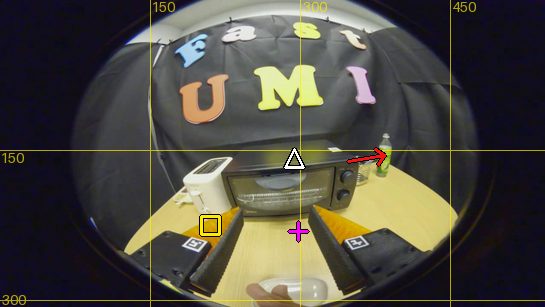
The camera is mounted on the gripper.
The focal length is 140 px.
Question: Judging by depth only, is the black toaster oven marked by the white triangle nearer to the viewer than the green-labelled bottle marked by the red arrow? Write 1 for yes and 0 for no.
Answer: 1

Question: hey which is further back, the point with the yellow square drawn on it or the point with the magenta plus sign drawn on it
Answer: The point with the magenta plus sign drawn on it.

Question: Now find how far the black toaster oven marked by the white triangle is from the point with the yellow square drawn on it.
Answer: Approx. 0.246 metres.

